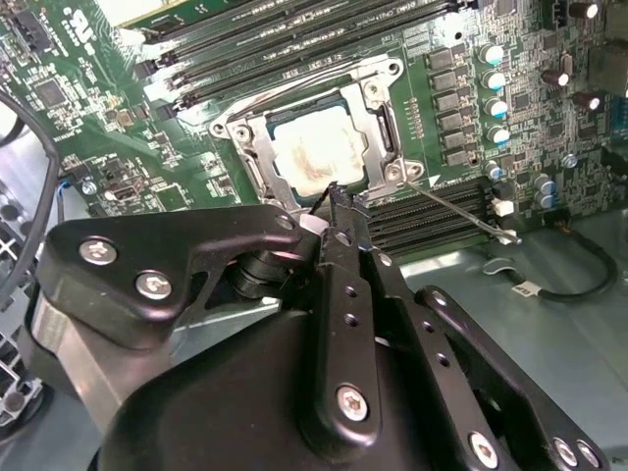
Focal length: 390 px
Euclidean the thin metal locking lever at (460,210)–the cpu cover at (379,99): 8 centimetres.
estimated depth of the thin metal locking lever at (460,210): 22 centimetres.
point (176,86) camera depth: 19 centimetres.
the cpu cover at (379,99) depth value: 19 centimetres.
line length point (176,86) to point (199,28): 3 centimetres.
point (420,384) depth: 8 centimetres.
